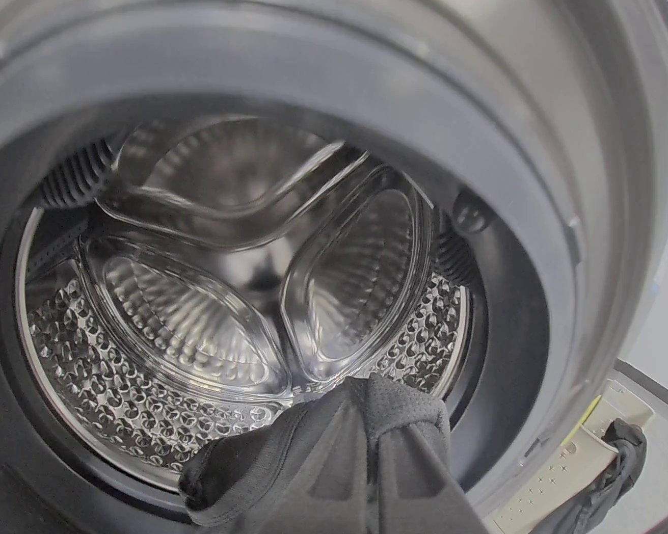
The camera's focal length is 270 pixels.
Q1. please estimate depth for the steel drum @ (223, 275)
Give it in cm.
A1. 34.6 centimeters

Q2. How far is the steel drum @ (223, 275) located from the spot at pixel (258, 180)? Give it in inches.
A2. 5.2 inches

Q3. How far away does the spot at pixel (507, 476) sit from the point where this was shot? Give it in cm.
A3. 14.7 centimeters

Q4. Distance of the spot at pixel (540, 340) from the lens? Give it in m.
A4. 0.092 meters

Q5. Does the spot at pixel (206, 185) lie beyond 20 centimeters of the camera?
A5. Yes

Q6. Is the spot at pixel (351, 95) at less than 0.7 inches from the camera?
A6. No

